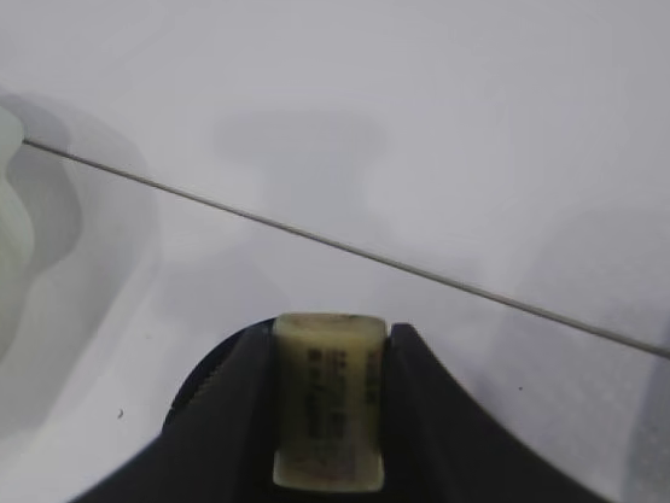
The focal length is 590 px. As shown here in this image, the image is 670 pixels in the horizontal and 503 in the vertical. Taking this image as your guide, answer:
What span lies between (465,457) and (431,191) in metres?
0.263

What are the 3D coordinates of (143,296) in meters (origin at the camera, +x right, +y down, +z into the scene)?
(-0.098, 0.023, 0.306)

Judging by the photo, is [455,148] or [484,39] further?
[484,39]

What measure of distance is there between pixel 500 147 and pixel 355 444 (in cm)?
26.4

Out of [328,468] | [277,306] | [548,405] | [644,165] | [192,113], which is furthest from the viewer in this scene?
[192,113]

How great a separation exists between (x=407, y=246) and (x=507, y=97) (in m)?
0.119

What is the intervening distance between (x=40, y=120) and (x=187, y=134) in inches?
3.67

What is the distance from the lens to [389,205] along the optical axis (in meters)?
0.324

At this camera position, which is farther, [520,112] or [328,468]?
[520,112]

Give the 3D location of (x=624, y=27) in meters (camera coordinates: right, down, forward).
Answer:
(0.185, -0.143, 0.374)

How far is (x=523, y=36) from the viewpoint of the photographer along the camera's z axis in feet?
1.229

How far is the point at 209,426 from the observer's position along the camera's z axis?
82mm

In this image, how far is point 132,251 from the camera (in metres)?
0.317

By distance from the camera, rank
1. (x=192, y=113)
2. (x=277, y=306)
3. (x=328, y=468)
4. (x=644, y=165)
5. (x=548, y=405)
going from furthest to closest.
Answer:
(x=192, y=113) > (x=644, y=165) > (x=277, y=306) > (x=548, y=405) > (x=328, y=468)

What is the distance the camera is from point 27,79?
37.6 cm

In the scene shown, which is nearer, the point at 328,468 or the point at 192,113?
the point at 328,468

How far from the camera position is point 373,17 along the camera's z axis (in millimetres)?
387

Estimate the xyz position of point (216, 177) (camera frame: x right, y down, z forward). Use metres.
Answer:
(-0.068, -0.042, 0.337)

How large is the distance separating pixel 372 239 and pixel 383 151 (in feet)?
0.189

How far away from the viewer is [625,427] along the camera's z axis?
0.889 ft

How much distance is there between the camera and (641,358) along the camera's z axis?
28.4 cm

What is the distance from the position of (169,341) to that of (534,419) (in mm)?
175

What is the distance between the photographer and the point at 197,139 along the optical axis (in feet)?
1.147
